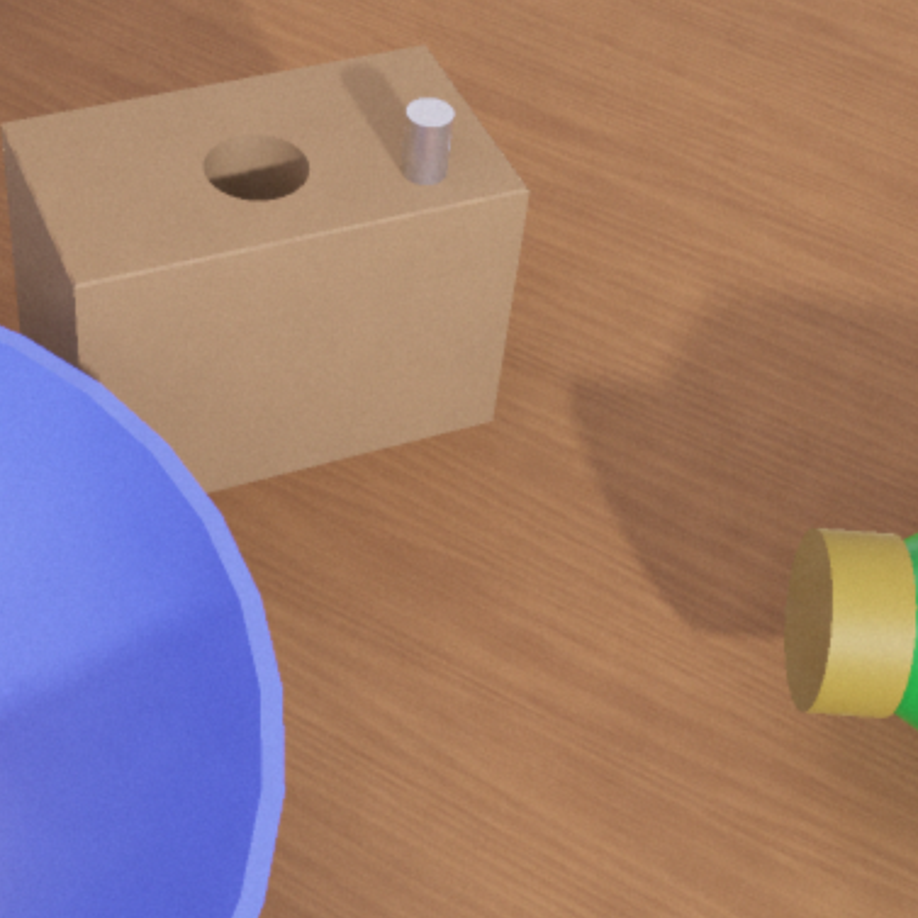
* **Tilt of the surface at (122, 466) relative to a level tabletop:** 71 degrees
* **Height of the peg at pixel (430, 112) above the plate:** 0.5 inches
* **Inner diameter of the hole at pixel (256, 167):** 0.7 inches
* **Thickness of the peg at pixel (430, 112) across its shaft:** 0.3 inches
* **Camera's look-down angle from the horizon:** 46 degrees
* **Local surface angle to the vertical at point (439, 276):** 0 degrees
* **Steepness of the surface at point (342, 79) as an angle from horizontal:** 0 degrees
